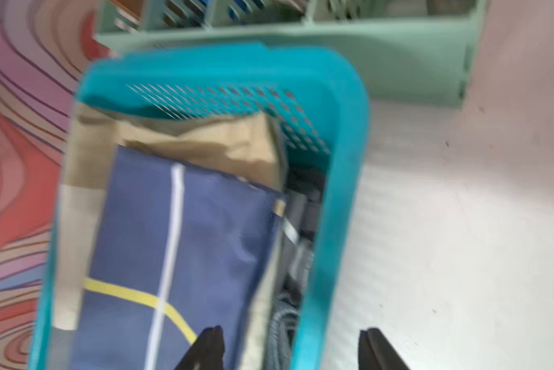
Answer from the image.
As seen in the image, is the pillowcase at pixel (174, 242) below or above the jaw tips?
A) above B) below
A)
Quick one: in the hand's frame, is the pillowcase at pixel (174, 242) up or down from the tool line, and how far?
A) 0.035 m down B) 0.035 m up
A)
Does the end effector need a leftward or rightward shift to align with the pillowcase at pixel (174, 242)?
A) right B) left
B)
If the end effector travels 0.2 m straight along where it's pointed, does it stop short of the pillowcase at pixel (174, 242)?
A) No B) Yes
A)
